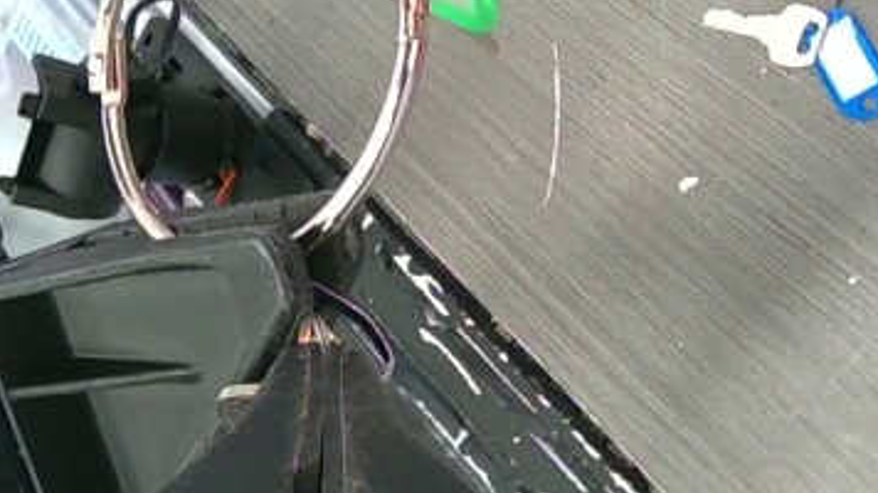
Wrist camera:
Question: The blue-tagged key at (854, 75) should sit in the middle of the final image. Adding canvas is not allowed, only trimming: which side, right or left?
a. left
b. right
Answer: a

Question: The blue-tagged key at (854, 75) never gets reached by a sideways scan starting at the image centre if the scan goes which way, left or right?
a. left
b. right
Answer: a

